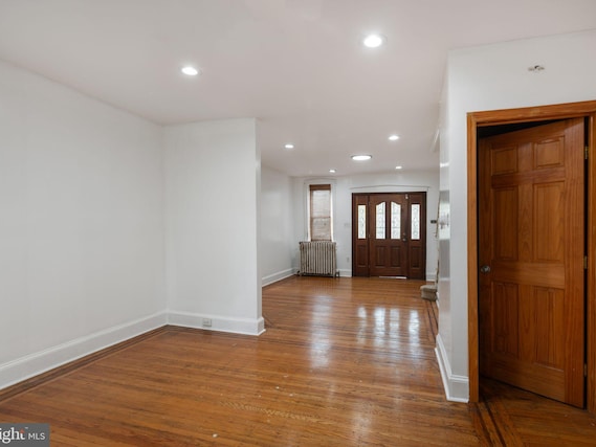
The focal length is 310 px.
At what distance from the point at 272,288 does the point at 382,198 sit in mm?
3585

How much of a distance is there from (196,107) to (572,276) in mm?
3831

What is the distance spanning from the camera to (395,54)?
2363 millimetres

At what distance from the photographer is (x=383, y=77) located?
108 inches

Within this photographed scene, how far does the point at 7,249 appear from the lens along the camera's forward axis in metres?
2.68

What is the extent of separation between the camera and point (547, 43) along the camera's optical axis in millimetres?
2074

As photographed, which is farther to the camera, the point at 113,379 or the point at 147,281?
the point at 147,281

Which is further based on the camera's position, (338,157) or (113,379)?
(338,157)

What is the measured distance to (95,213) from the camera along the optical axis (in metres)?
3.39

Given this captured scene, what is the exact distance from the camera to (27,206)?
2.81 meters

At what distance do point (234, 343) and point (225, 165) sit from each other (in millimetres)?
2154

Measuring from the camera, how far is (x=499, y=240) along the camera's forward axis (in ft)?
8.19

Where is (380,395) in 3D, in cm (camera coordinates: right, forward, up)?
(66, 242, -137)

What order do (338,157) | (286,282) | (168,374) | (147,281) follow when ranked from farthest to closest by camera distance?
(286,282) → (338,157) → (147,281) → (168,374)

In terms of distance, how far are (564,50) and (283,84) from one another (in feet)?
7.07

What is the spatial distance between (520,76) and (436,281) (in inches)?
197

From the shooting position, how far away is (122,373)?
2.91m

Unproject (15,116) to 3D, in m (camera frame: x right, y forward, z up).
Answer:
(-2.39, 2.73, 0.91)

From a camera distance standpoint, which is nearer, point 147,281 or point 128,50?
point 128,50

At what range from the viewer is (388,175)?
773 cm

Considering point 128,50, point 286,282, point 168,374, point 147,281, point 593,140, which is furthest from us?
point 286,282

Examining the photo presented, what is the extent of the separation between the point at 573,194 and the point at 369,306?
348 centimetres

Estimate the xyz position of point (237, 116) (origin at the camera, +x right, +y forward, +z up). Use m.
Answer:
(-0.74, 3.83, 1.31)
